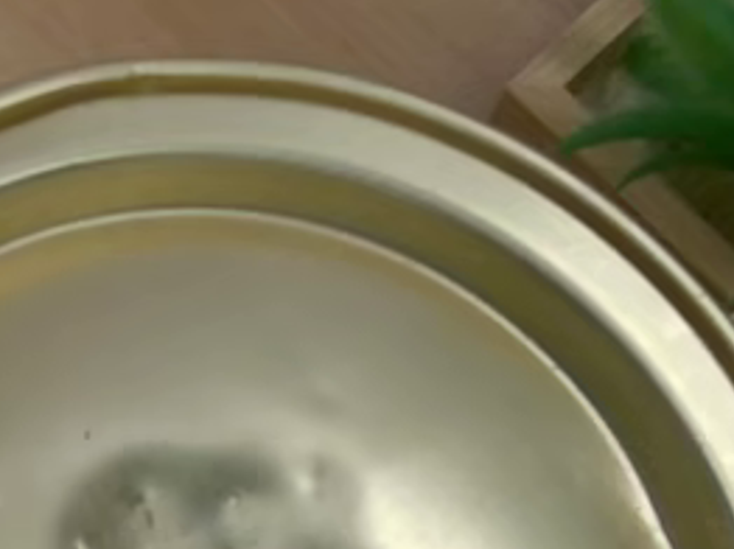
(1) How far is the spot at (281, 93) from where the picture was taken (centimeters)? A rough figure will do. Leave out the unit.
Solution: 17
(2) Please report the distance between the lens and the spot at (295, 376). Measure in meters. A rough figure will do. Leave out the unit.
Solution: 0.15
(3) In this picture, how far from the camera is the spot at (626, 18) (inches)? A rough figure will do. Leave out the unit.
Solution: 9
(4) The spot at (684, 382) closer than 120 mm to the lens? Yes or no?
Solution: No
